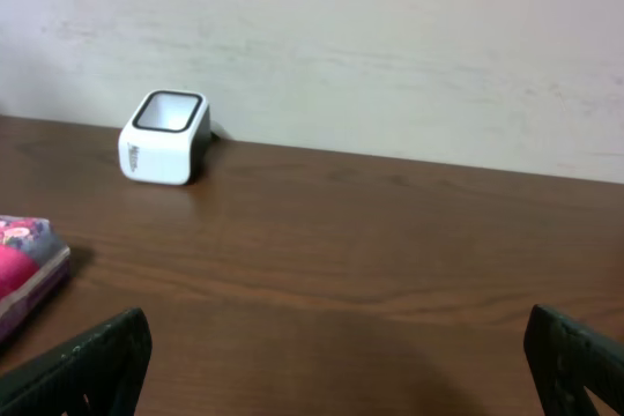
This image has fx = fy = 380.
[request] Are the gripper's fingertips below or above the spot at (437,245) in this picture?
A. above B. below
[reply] B
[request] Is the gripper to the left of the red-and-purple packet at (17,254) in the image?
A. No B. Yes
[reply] A
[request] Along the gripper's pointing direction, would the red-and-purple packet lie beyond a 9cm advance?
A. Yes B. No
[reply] A
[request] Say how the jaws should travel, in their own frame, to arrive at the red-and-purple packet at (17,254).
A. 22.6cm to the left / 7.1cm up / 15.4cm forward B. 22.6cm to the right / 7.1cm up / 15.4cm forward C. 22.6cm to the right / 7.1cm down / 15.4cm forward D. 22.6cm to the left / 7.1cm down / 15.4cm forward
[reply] D
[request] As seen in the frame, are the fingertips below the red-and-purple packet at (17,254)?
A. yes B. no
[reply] A
